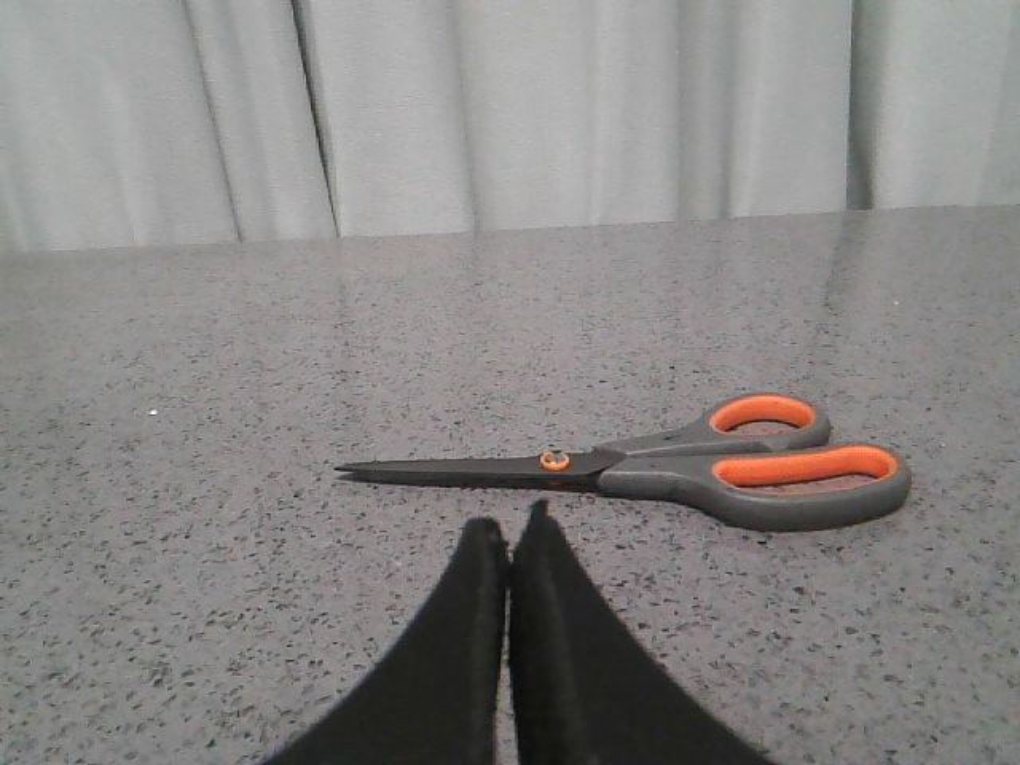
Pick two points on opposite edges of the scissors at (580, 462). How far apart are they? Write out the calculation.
True size ≈ 20.1 cm
Endpoints: (351, 462), (902, 462)
Apparent size = 902 - 351 = 551 px
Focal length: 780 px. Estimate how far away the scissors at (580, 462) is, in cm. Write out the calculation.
Distance from the camera = focal length × true size / apparent size = 780 × 20.1 / 551 = 28.5 cm
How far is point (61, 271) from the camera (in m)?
0.538
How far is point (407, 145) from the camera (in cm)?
56.8
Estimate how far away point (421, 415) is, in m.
0.339
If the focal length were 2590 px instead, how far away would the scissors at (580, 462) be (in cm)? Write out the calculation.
Distance from the camera = focal length × true size / apparent size = 2590 × 20.1 / 551 = 94.5 cm
